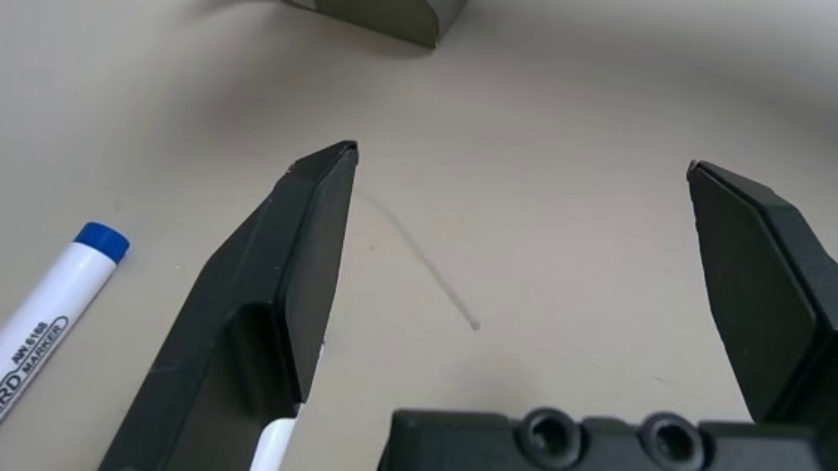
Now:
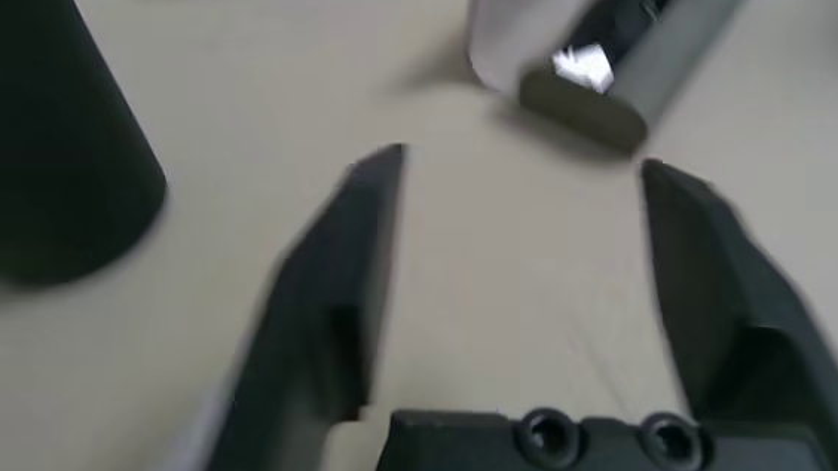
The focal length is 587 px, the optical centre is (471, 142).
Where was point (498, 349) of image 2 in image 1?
hidden
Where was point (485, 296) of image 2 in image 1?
hidden
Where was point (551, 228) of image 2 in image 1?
[355, 124]
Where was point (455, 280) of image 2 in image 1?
[259, 185]
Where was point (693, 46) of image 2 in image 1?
out of view
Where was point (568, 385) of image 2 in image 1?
[374, 261]
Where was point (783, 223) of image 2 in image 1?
[572, 91]
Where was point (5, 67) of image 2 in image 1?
out of view
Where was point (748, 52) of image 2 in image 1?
out of view
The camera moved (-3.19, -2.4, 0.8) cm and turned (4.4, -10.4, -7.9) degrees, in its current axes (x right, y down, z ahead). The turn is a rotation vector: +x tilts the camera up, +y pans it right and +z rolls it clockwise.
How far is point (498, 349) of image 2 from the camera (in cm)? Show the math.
In image 1: hidden, so can't triangulate
Depth ≈ 18.3 cm
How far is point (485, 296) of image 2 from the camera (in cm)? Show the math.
In image 1: hidden, so can't triangulate
Depth ≈ 19.5 cm
